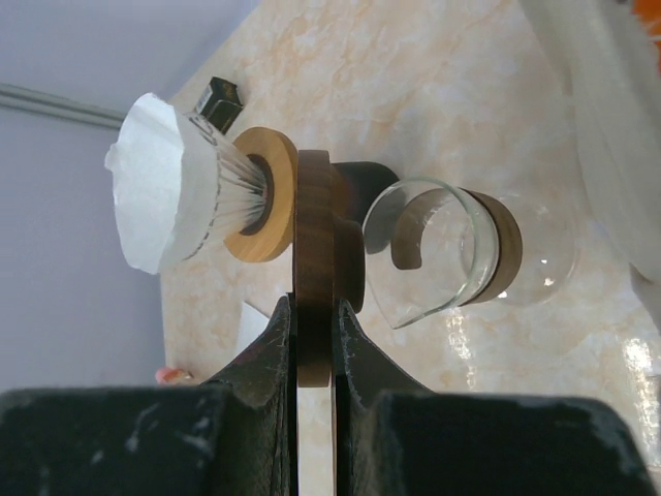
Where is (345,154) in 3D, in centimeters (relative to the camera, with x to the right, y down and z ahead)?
(1.6, -10.2, 42.9)

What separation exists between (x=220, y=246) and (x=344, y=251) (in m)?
0.489

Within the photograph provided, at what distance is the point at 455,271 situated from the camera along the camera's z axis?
33.4 centimetres

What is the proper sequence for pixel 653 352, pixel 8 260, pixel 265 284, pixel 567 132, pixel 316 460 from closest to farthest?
pixel 653 352
pixel 567 132
pixel 316 460
pixel 265 284
pixel 8 260

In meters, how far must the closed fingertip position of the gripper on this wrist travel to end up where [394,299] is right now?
0.239

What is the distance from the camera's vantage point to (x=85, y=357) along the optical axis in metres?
0.713

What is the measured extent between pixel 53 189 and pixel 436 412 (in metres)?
0.871

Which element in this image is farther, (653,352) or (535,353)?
(535,353)

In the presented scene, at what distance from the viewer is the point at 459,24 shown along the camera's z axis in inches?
13.30

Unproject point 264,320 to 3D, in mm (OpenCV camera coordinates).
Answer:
(-84, 90, 523)

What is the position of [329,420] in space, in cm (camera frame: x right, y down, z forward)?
(0.0, 18.4, 44.0)

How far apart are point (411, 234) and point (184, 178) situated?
0.137m

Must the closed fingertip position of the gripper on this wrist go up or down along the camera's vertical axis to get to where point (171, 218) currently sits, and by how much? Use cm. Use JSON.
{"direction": "up", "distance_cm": 3.8}

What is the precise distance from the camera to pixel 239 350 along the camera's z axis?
1.859 feet

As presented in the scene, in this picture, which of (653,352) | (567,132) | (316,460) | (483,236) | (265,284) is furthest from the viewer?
(265,284)

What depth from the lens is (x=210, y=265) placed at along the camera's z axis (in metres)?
0.633

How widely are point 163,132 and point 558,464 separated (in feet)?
0.786

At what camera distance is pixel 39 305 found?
26.81 inches

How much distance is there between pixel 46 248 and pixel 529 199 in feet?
2.501

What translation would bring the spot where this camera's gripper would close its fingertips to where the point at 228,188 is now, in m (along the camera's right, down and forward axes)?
(-0.057, -0.057, 0.091)

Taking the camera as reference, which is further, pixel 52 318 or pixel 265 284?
pixel 52 318

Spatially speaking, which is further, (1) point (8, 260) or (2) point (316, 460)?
(1) point (8, 260)

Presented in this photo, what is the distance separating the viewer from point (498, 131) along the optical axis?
313 mm

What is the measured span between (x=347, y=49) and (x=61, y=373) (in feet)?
2.258

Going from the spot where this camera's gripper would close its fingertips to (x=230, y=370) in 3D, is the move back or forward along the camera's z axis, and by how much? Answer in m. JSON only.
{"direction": "back", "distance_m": 0.066}

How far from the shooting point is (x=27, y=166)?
70.4cm

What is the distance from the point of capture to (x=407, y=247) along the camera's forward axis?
25.3 cm
